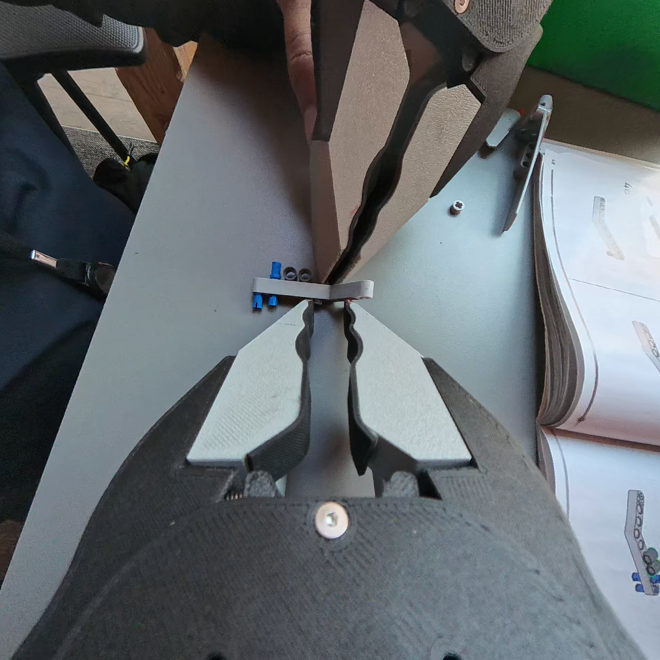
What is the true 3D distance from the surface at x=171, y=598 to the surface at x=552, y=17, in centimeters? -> It comes to 32.8 centimeters.
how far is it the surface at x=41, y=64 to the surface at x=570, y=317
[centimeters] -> They're about 53.0 centimeters apart.
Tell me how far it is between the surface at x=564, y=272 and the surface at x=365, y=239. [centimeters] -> About 11.7 centimeters, straight-line.
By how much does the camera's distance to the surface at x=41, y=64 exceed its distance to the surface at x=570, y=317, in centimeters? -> Roughly 15.4 centimeters.
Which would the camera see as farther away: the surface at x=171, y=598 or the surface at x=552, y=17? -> The surface at x=552, y=17, it's more distant.
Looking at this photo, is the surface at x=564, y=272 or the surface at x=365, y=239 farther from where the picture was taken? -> The farther one is the surface at x=564, y=272.
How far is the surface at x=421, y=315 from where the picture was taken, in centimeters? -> Looks like 15.9 centimeters.
